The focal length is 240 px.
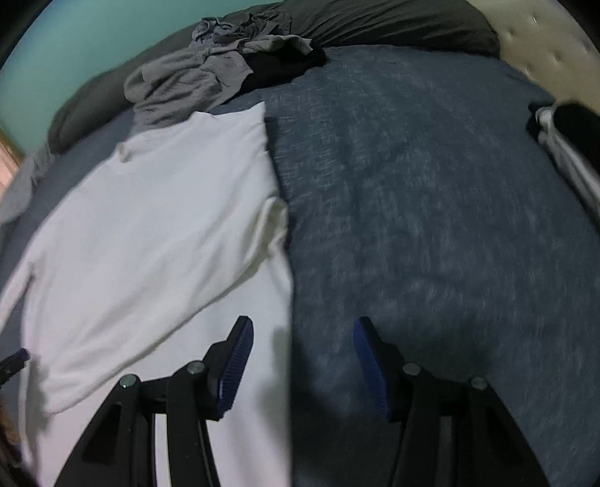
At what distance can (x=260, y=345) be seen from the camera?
0.446 feet

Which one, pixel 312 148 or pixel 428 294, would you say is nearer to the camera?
pixel 428 294

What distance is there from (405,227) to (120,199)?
33.7 centimetres

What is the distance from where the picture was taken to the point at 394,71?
14.07 inches

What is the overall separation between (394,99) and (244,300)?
0.33 meters

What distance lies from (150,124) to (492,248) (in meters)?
0.52

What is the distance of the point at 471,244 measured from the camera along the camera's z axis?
0.477 ft

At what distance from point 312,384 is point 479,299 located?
121 millimetres

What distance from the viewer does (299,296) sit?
151mm

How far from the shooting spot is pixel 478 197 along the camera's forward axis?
0.17 meters

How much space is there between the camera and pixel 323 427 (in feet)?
0.34

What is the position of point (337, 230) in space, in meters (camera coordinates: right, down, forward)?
(0.027, -0.009, 0.172)

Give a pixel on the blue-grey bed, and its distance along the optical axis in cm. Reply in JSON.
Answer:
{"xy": [421, 188], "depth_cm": 18.3}

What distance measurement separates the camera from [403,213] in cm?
17.3

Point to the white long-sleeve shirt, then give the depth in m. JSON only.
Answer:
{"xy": [149, 236], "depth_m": 0.201}

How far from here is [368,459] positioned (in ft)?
0.28

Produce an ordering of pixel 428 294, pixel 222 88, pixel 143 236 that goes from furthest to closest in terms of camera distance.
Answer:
pixel 222 88
pixel 143 236
pixel 428 294

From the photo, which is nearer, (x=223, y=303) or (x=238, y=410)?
(x=238, y=410)

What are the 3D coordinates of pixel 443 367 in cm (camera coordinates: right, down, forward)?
(8.4, 7.1, 10.8)
